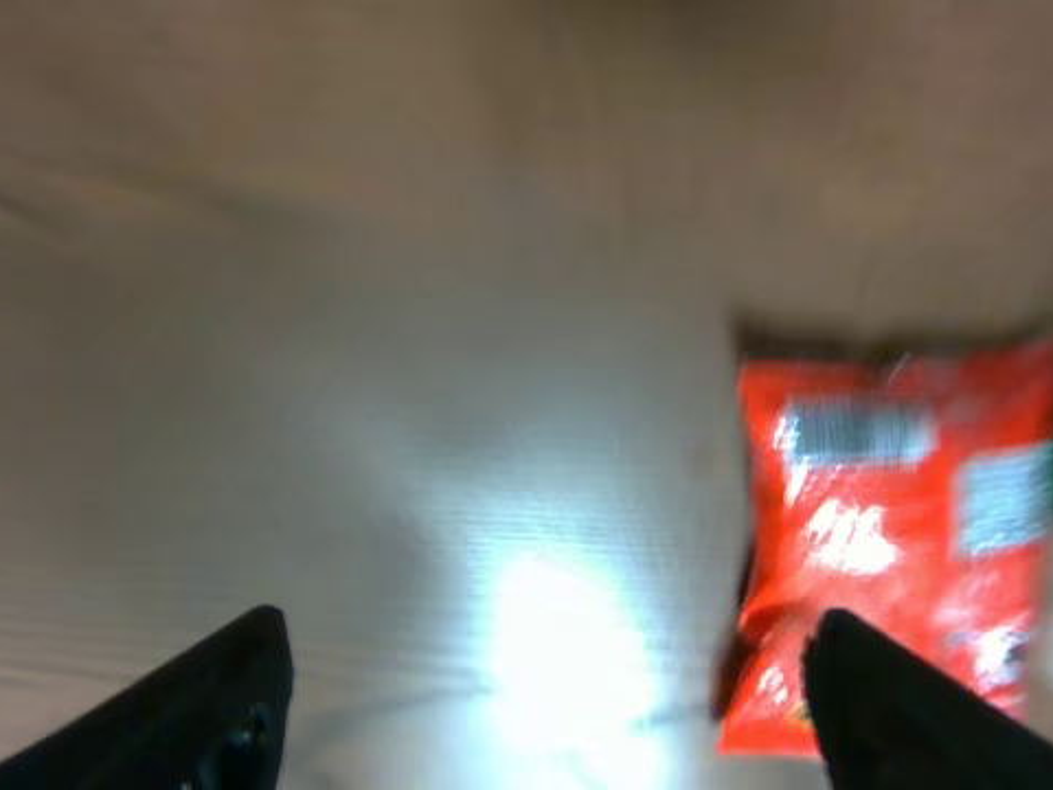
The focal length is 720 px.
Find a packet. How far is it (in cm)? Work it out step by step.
Pixel: (898, 527)
Endpoints: (751, 537), (1040, 557)
Size in the image = √((1040 - 751)² + (557 - 537)²) = 290 px
Physical size ≈ 8.9 cm
Depth = focal length × physical size / size in the image = 720 × 8.9 / 290 = 22.1 cm
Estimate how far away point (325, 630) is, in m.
0.275
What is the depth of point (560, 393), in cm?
25.1
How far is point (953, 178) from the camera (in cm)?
23.2
